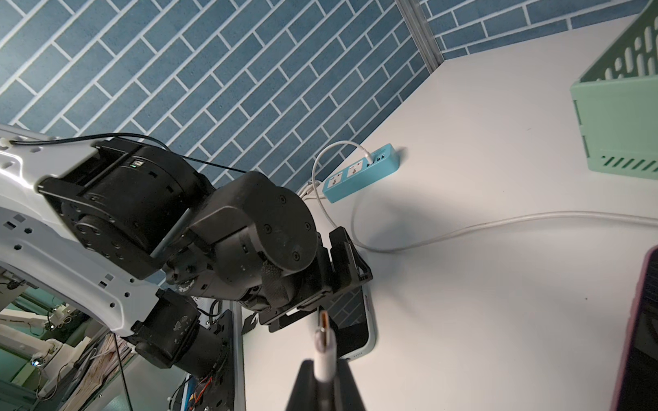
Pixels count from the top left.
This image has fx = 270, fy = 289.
[request] Which is farther away in this picture, point (422, 95) or point (101, 305)?
[reply] point (422, 95)
[request] Quick one: how much further out is point (188, 42) than point (460, 271)? A rough figure will do. Spell it out.
[reply] twenty-seven centimetres
[request] What's the range from the camera to point (326, 16)? A rough figure will do. Spell it out.
[reply] sixty-five centimetres
[request] Point (455, 259) and point (549, 31): how much farther off is the second one? A rough figure will do. Spell it out.
[reply] twenty-one centimetres
[request] Estimate, in the real 3D scene, the distance from point (422, 95) to point (326, 16). A rough figure will do. Spell it out.
[reply] twenty-eight centimetres
